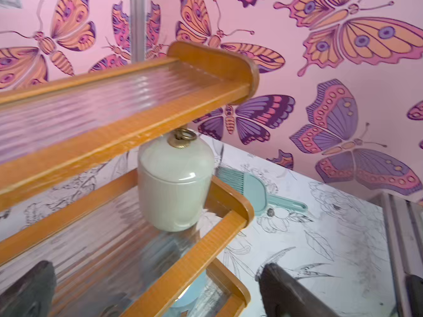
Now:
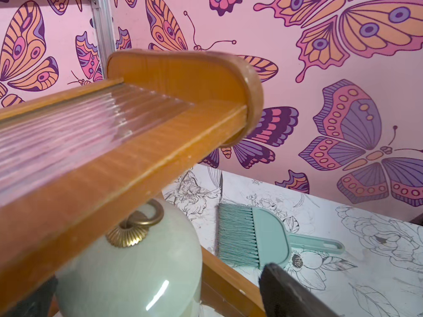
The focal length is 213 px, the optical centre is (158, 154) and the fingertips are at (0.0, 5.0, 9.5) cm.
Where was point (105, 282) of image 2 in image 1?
[167, 160]
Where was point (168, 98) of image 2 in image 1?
[208, 74]
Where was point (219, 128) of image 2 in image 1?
[232, 94]
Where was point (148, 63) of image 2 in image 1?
[199, 52]
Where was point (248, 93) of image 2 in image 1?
[252, 78]
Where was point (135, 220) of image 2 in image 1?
[182, 138]
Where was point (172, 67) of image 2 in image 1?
[214, 57]
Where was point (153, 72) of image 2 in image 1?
[201, 58]
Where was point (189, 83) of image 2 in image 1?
[222, 70]
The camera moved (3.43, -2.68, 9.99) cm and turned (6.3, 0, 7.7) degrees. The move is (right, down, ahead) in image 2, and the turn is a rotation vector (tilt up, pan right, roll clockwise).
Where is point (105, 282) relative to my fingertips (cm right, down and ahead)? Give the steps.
Same point in image 1: (167, 160)
Lens distortion: small
Corrected for the turn = (167, 160) rotated by (-6.3, 0, -7.7) degrees = (169, 182)
Disparity in y = 182 - 282 = -100 px
Pixels from centre = 182 - 154 = 28 px
Depth = (focal length × move down - pixels from centre × move ahead) / disparity = (213 × (-2.68) - 28 × 9.99) / (-100) = (-570.84 - 279.72) / (-100) = -850.56 / (-100) = 8.5 cm
Right of the camera ≈ -2.1 cm
Down from the camera ≈ 4.8 cm
Offset = (right, down, depth) - fingertips = (-2.1, 4.8, 8.5) - (0.0, 5.0, 9.5) = (-2.1, -0.2, -1.0) cm
Between the fingers? maybe
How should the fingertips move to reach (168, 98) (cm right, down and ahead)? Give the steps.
Same point in image 1: (208, 74)
Lens distortion: small
Corrected for the turn = (208, 74) rotated by (-6.3, 0, -7.7) degrees = (197, 94)
Disparity in x = 197 - 168 = 29 px
Pixels from centre = 197 - 158 = 39 px
Depth = (focal length × move right - pixels from centre × move ahead) / disparity = (213 × 3.43 - 39 × 9.99) / 29 = (730.59 - 389.61) / 29 = 340.98 / 29 = 11.8 cm
Right of the camera ≈ 0.6 cm
Down from the camera ≈ -2.9 cm
Offset = (right, down, depth) - fingertips = (0.6, -2.9, 11.8) - (0.0, 5.0, 9.5) = (0.6, -7.9, 2.3) cm
Between the fingers? no
